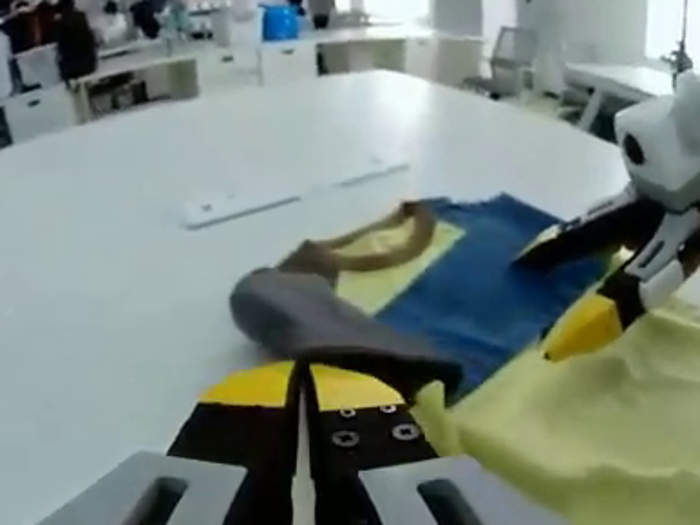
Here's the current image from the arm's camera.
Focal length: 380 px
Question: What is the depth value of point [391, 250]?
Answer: 33.7 centimeters

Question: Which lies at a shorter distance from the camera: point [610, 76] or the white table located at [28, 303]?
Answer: The white table located at [28, 303]

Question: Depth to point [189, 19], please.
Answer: 397.8 centimeters

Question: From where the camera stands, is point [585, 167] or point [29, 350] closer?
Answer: Point [29, 350]

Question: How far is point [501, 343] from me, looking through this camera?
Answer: 25.2 centimeters

